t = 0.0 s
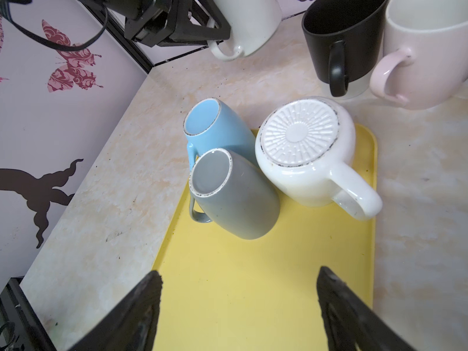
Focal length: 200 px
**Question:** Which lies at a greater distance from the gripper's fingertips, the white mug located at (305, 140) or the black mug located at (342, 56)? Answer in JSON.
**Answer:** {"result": "black mug"}

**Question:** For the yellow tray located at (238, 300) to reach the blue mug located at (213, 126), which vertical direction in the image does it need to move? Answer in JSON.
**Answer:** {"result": "up"}

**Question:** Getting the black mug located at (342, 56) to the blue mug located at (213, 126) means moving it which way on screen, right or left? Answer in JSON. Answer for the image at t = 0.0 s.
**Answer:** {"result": "left"}

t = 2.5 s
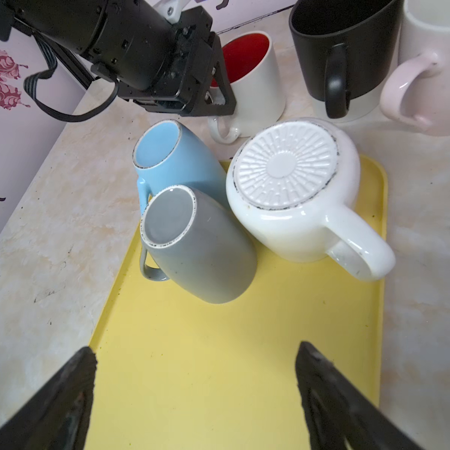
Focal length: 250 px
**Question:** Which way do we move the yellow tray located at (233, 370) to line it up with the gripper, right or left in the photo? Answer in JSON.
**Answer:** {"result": "left"}

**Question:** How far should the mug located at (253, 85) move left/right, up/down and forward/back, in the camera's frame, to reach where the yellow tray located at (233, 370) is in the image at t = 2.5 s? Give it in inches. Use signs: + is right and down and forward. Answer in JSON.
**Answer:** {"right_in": -1.2, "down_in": 10.1, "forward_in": -2.2}

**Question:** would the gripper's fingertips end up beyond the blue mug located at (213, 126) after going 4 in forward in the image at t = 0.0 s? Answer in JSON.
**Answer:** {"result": false}

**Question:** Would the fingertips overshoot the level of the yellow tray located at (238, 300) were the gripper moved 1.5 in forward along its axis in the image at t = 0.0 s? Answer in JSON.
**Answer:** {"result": false}

